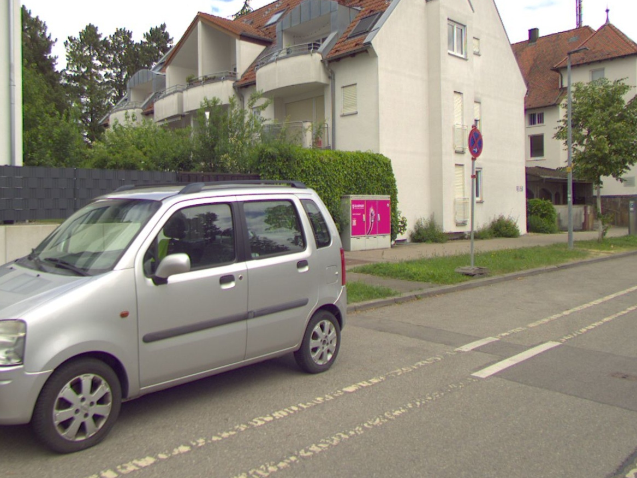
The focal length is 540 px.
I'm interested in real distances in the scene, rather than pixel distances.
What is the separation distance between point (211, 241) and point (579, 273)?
1030 centimetres

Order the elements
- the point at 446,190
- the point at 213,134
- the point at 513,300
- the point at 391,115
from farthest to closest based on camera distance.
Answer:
the point at 446,190, the point at 391,115, the point at 213,134, the point at 513,300

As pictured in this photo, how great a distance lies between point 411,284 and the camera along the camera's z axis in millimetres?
9767

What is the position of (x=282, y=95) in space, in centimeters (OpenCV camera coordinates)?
(-149, -570, 2222)

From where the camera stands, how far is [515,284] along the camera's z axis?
11.0 m

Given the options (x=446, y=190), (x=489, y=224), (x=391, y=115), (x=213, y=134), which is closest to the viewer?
(x=213, y=134)

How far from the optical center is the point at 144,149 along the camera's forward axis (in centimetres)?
1884

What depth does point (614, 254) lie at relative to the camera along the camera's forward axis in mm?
17165

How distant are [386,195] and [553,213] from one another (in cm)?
1507

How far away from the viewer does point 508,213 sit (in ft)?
84.4

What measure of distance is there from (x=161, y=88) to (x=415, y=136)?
13184 millimetres

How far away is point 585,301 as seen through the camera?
9.29 metres

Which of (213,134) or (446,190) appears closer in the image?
(213,134)

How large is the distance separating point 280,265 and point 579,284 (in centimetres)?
836

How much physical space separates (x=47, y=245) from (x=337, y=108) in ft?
54.7

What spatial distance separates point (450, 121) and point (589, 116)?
4.86m

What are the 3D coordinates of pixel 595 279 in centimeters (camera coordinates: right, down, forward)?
(539, 73, 1186)

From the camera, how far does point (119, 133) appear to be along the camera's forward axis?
19.7 meters

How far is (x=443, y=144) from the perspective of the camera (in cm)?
2075

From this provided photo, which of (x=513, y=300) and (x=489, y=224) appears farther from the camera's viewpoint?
(x=489, y=224)

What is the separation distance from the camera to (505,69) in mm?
25381

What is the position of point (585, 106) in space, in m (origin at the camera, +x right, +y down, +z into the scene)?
(9.61, -4.70, 21.39)

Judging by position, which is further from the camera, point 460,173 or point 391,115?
point 460,173
